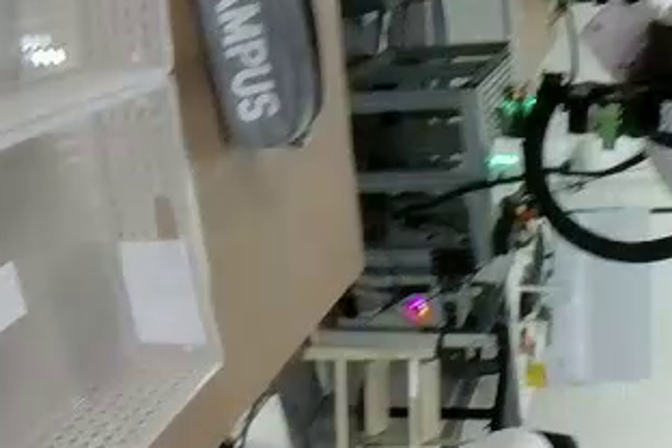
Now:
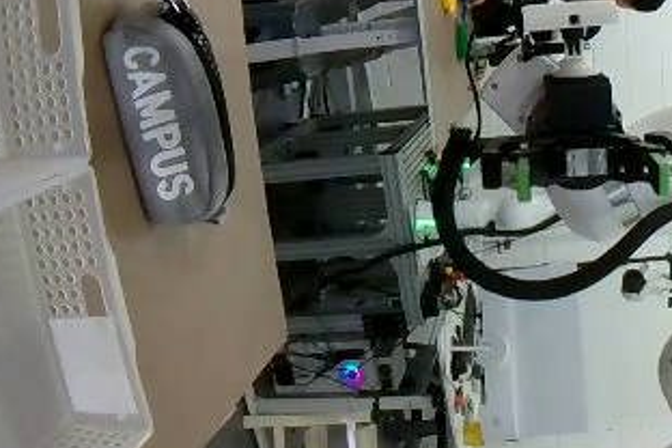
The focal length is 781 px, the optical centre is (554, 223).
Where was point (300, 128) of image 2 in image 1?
[376, 60]
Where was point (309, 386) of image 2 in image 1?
[373, 320]
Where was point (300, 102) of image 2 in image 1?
[377, 33]
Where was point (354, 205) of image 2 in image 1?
[428, 139]
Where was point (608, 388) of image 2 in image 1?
[671, 337]
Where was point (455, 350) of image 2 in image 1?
[523, 290]
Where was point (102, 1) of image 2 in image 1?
out of view
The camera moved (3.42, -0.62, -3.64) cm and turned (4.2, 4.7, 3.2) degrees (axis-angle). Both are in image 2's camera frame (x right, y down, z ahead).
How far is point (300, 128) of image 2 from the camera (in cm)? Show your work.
In image 1: (376, 60)
Lens distortion: too large to triangulate
Estimated depth ≈ 283.8 cm
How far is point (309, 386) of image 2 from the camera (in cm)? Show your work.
In image 1: (373, 320)
Lens distortion: too large to triangulate
Estimated depth ≈ 246.8 cm
